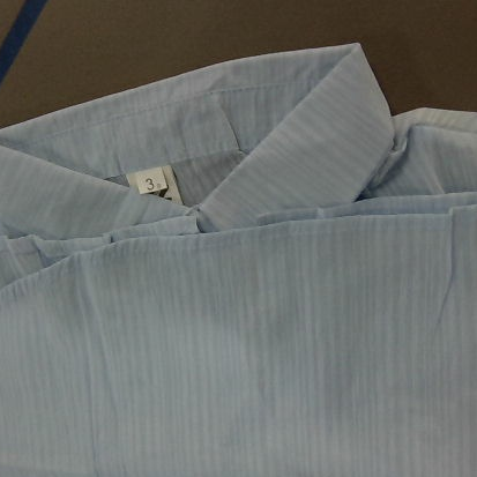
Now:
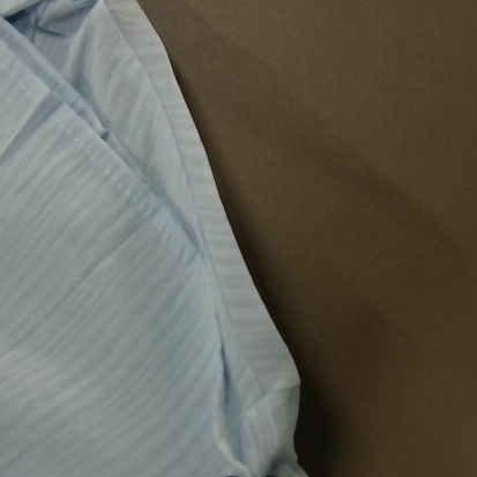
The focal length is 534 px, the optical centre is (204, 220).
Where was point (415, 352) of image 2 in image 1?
out of view
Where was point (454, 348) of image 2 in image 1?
out of view
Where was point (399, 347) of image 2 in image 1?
out of view
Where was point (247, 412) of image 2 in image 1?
out of view
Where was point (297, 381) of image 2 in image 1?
out of view
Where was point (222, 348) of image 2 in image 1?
out of view
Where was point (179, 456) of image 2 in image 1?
out of view
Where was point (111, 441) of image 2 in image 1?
out of view
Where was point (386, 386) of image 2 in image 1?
out of view
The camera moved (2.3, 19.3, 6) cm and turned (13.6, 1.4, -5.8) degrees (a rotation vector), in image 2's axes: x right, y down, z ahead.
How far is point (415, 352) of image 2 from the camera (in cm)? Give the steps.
Match in image 1: out of view, so can't triangulate
Depth by eye: about 18.0 cm
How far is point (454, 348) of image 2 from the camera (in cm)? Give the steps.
Match in image 1: out of view, so can't triangulate
Depth by eye: about 17.7 cm
